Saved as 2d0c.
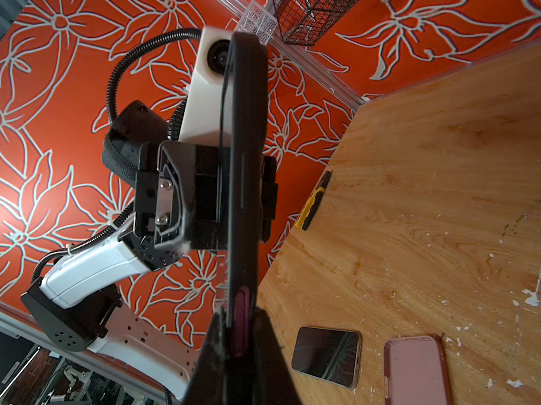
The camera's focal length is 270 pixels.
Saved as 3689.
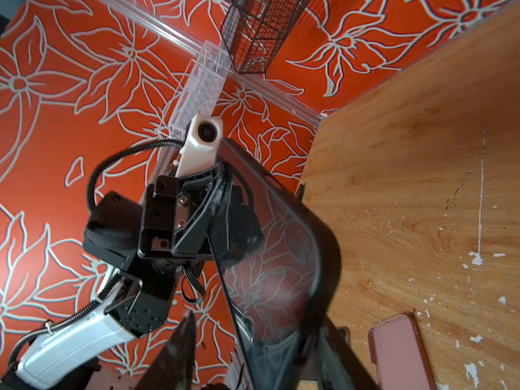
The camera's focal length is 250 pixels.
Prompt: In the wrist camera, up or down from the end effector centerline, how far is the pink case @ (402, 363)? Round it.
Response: Move 24 centimeters down.

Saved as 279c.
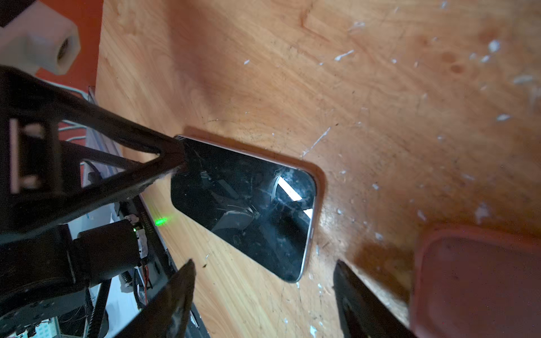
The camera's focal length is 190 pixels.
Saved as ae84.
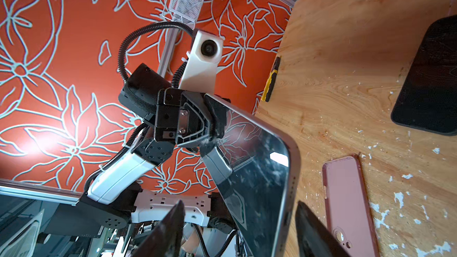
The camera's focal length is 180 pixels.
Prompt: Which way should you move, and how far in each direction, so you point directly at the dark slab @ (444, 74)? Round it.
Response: 27 centimeters to the right and 3 centimeters up to line up with the dark slab @ (444, 74).

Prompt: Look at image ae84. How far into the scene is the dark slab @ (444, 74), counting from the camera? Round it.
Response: The depth is 23 centimeters.

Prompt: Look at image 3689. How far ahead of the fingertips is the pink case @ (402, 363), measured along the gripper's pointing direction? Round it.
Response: 12 centimeters in the pointing direction.

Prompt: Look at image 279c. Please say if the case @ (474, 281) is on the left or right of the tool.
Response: I'd say right.

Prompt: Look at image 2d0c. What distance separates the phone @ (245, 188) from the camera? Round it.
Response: Approximately 8 centimeters.

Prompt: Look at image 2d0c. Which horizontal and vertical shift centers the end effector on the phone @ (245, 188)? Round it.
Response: Move 0 centimeters to the right and 5 centimeters up to align with the phone @ (245, 188).

